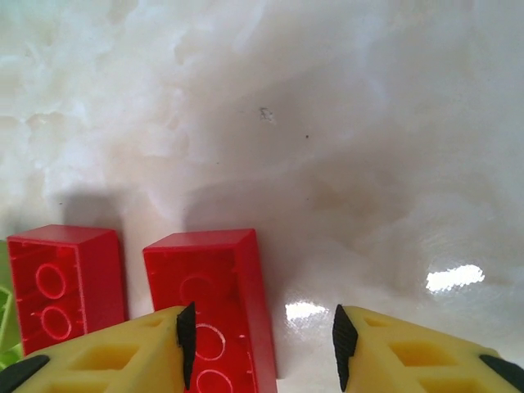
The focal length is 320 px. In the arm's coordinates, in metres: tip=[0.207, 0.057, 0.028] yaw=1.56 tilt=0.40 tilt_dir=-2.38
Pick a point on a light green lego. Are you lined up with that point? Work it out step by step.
Light green lego: pixel (8, 296)
Going straight down, the gripper lands at: (280, 290)
Error right in the picture ≈ -0.104 m
Error up in the picture ≈ -0.008 m
Picture right, in the arm's axes = (cos(yaw), sin(yaw)) = (cos(1.56), sin(1.56)) = (0.011, 1.000)
Picture up, in the arm's axes = (-sin(yaw), cos(yaw)) = (-1.000, 0.011)
Move = error right · picture right + error up · picture up = -0.104 · (0.011, 1.000) + (-0.008) · (-1.000, 0.011) = (0.007, -0.104) m
Target = tip + move = (0.207, 0.057) + (0.007, -0.104) = (0.214, -0.047) m
Length of the move = √(0.007² + (-0.104)²) = 0.104 m
Lined up (within 0.02 m)? 0.104 ≥ 0.02, so no
